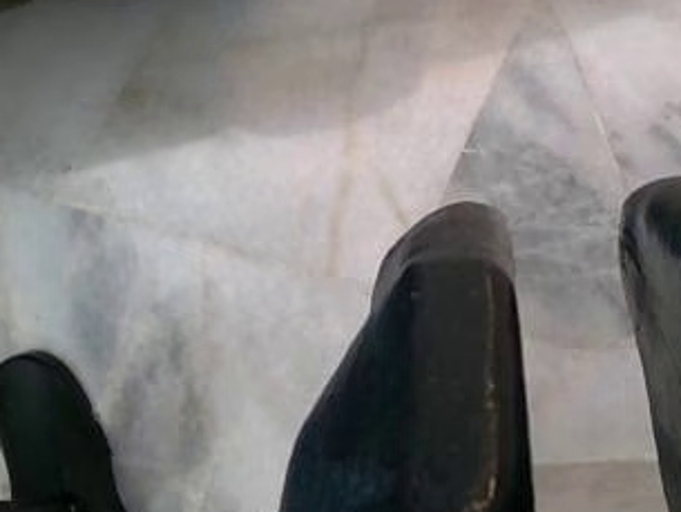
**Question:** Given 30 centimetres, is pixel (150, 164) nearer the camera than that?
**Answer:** nope

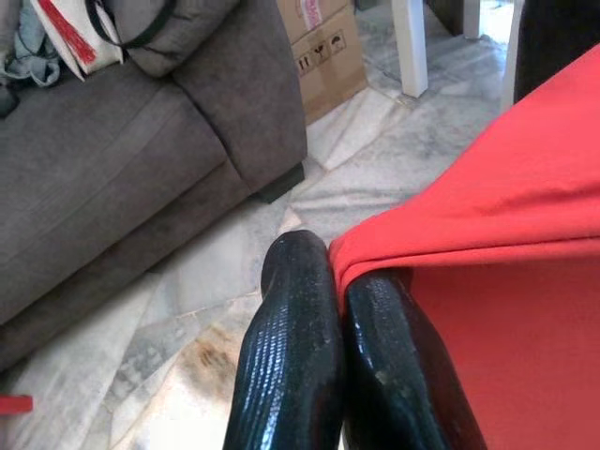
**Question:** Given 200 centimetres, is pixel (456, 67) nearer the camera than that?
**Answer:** yep

